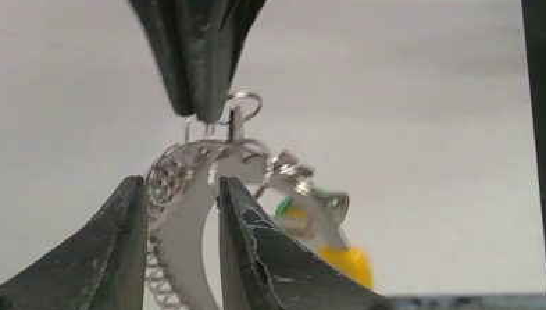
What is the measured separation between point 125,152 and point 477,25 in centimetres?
30.9

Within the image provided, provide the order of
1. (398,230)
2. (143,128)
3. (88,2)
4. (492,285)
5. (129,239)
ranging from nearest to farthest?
1. (129,239)
2. (492,285)
3. (398,230)
4. (143,128)
5. (88,2)

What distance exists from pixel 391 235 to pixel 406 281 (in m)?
0.033

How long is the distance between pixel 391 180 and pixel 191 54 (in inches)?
11.74

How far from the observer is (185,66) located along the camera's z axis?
6.26 inches

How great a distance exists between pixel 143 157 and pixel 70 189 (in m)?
0.065

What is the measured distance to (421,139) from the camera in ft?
1.474

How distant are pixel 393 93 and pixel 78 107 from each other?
0.278 m

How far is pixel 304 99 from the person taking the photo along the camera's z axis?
493 millimetres

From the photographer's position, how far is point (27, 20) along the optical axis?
0.651m

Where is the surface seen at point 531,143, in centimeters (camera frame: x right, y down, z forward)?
(17.2, -0.8, 43.2)

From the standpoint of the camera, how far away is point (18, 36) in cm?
63.1

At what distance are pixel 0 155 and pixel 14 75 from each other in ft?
0.366

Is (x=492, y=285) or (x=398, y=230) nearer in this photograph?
(x=492, y=285)

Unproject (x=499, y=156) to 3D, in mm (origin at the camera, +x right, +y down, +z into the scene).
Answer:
(150, 0, 429)

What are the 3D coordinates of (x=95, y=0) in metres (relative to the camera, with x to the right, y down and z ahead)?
(-0.202, -0.175, 0.651)

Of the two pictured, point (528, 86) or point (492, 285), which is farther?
point (528, 86)

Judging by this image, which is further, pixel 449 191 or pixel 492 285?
pixel 449 191

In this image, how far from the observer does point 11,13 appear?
26.24 inches

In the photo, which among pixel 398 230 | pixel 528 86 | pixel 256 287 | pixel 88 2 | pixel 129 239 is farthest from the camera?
pixel 88 2

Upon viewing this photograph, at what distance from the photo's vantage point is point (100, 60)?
1.892 ft

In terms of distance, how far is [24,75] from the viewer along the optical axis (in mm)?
584

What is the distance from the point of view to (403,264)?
388 millimetres
